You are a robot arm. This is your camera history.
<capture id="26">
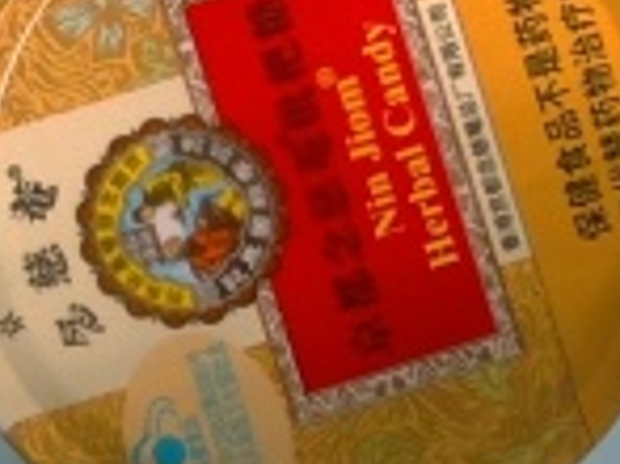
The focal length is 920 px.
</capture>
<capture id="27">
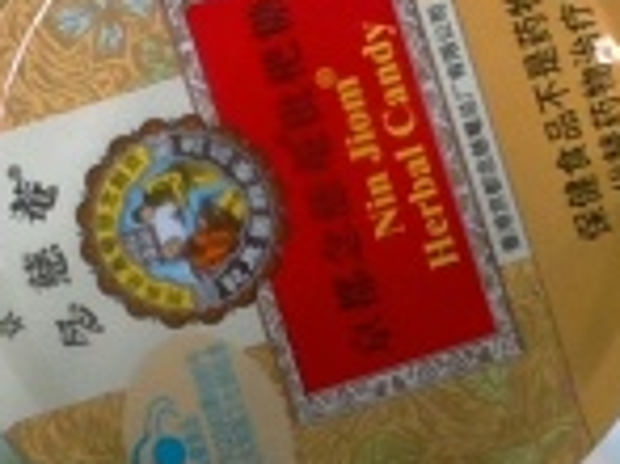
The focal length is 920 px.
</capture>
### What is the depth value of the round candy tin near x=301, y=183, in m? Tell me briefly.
Maybe 0.075 metres.

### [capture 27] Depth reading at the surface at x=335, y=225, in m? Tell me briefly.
Close to 0.075 metres.

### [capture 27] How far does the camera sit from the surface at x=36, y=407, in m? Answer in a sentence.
I'd estimate 0.073 metres.

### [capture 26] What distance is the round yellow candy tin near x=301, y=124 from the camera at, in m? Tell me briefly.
Somewhere near 0.075 metres.

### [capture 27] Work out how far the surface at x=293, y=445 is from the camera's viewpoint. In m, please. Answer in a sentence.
It's 0.076 metres away.

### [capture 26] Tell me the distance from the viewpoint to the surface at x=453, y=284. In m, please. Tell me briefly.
Somewhere near 0.077 metres.

